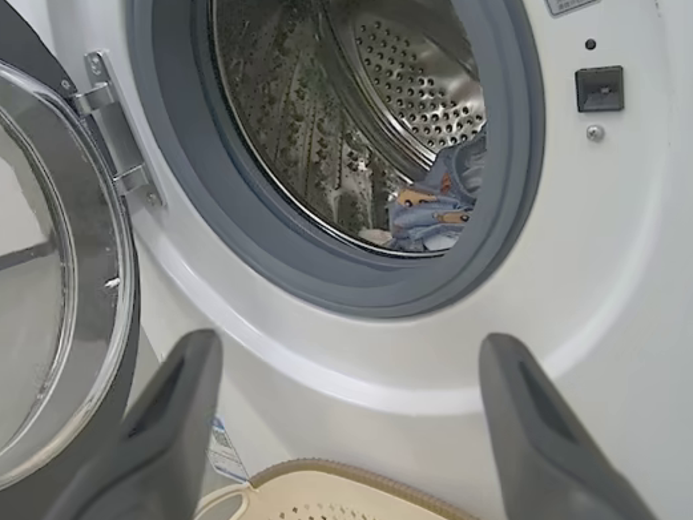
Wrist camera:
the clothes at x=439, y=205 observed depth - 54.2 cm
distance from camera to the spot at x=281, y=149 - 61.1 cm
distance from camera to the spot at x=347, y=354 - 52.3 cm
